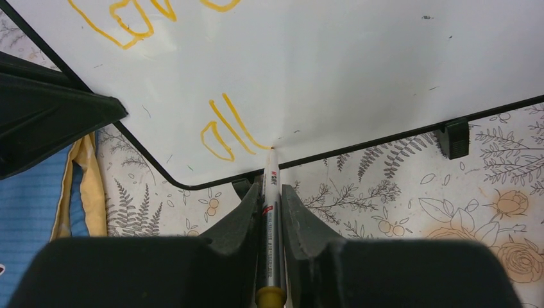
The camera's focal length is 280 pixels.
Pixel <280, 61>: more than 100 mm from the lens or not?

Yes

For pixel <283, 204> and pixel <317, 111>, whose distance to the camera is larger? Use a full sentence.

Of the two, pixel <283, 204> and pixel <317, 111>, the farther is pixel <317, 111>.

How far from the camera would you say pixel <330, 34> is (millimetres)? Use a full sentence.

Seen from the camera, pixel <330, 34> lies at a depth of 153 mm.

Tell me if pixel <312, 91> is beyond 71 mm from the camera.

Yes

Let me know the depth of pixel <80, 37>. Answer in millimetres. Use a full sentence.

The z-distance from the camera to pixel <80, 37> is 158 mm.

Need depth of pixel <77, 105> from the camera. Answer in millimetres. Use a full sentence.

From the viewpoint of this photo, pixel <77, 105> is 174 mm away.

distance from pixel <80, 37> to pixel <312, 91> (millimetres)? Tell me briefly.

Straight-line distance, pixel <80, 37> to pixel <312, 91>: 140 mm.

